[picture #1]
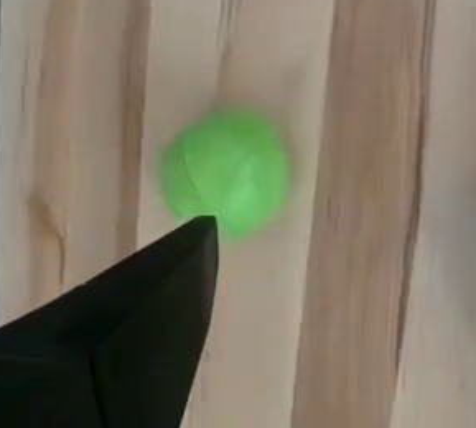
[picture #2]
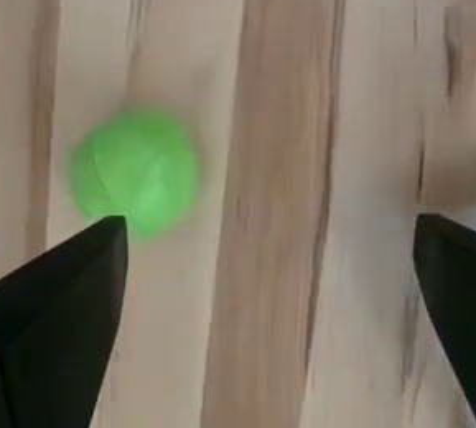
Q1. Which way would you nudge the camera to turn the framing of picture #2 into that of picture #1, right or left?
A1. Left

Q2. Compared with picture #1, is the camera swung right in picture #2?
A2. Yes

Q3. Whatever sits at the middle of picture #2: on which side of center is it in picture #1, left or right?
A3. Right

